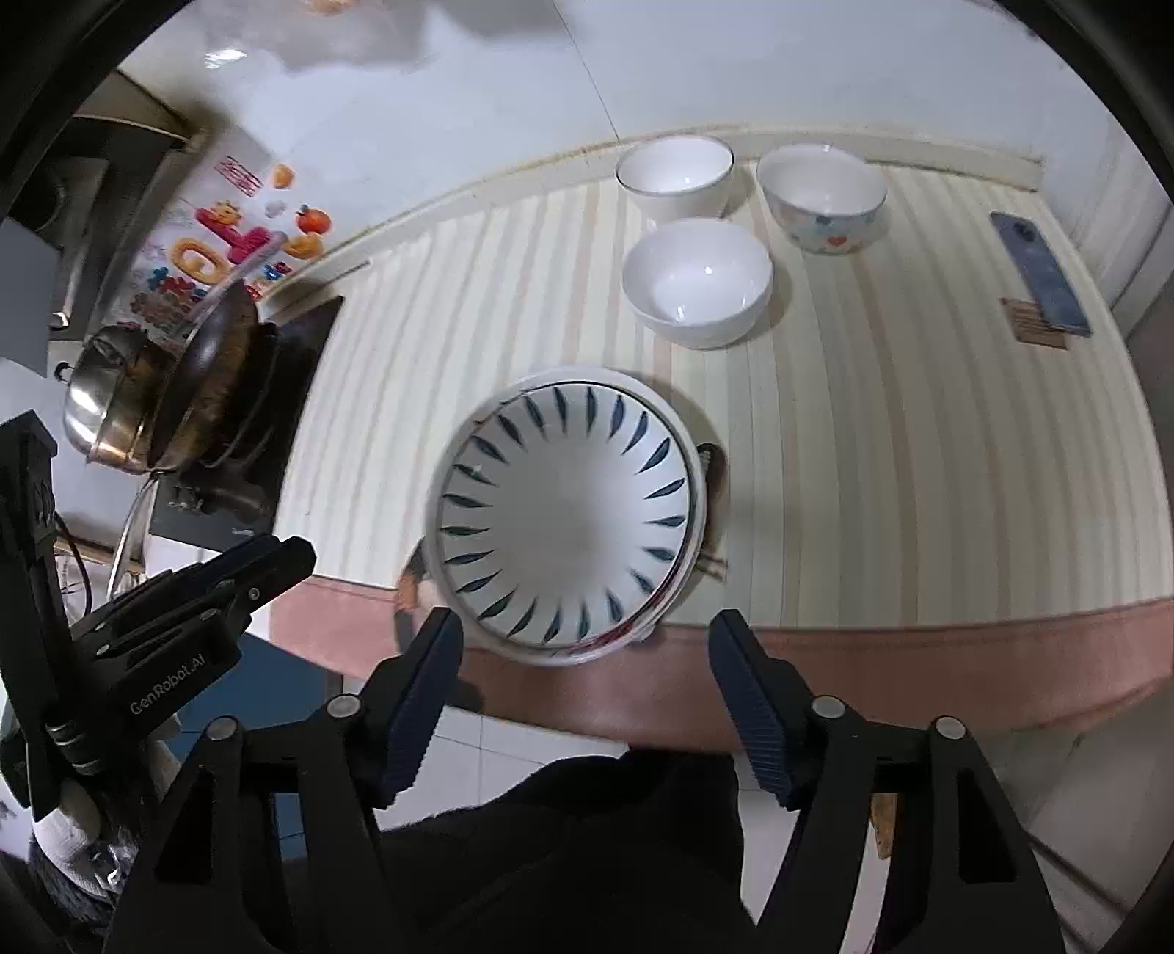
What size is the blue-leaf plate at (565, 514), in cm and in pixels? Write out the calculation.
Actual size ≈ 20.4 cm
Edge pixels: (536, 665), (596, 369)
Apparent size = √((596 − 536)² + (665 − 369)²) = 302 px
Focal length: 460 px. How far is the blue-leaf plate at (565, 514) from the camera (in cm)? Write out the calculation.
Distance from the camera = focal length × actual size / apparent size = 460 × 20.4 / 302 = 31.1 cm
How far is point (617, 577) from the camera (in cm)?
28.9
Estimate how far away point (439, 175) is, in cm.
44.0
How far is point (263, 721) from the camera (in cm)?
98.1
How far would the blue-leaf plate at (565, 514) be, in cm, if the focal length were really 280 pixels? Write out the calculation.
Distance from the camera = focal length × actual size / apparent size = 280 × 20.4 / 302 = 18.9 cm
